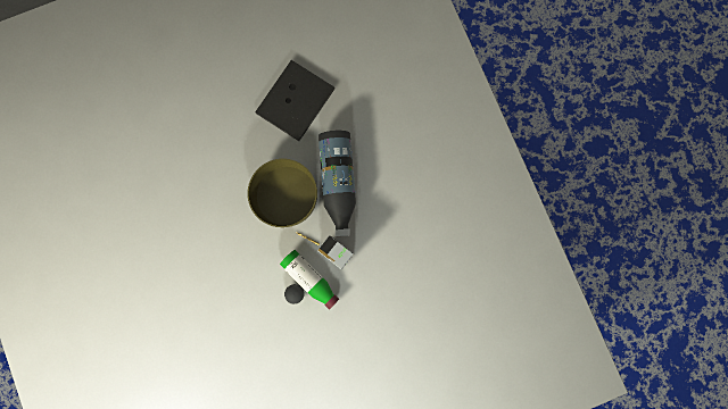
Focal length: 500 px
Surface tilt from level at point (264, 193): 1 degree
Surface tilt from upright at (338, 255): 90 degrees
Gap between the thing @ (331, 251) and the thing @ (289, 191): 6.0 cm
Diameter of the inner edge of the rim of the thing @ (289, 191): 13.4 cm
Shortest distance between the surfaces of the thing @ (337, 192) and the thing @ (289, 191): 1.1 cm
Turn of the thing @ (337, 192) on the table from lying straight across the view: 85 degrees
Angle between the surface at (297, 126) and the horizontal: 1 degree
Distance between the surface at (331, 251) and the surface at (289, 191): 17.9 cm
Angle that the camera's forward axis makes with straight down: 6 degrees
